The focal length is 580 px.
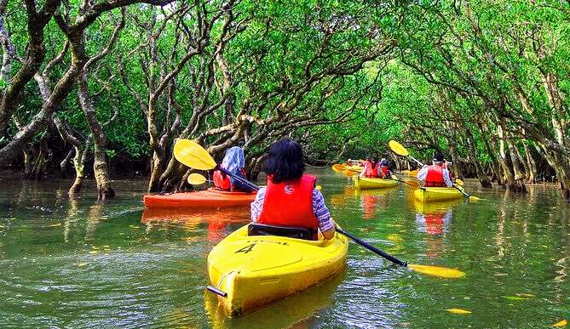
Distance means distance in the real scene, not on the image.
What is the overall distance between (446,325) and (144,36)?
1487 centimetres

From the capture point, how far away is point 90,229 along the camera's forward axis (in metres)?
8.79

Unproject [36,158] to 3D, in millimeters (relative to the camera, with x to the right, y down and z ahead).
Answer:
(-9354, -224, 21875)

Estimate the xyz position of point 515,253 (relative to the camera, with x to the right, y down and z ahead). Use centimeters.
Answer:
(295, 114, 745)

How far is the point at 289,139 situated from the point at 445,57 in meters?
10.1

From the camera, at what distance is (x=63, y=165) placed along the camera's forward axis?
20.0 metres

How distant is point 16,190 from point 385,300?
47.4ft

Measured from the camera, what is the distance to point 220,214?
1095cm

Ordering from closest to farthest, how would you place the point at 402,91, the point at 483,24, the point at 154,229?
the point at 154,229 → the point at 483,24 → the point at 402,91

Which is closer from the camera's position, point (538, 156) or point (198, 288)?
point (198, 288)

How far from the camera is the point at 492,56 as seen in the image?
13781 millimetres

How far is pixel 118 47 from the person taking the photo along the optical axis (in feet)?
51.1

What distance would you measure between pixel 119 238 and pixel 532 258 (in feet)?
17.6

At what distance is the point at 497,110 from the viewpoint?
44.2 feet

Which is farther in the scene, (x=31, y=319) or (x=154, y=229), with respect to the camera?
(x=154, y=229)

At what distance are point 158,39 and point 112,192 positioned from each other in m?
5.35

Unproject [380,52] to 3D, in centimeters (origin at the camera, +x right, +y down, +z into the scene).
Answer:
(249, -293, 1516)

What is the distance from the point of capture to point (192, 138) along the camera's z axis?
16.0 metres

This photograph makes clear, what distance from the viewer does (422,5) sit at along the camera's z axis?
10.2m

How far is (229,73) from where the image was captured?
14.8 meters

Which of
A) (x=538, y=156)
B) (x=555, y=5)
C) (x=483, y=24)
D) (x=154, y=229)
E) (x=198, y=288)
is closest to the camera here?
(x=198, y=288)

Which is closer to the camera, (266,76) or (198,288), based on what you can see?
(198,288)

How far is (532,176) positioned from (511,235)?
65.4 feet
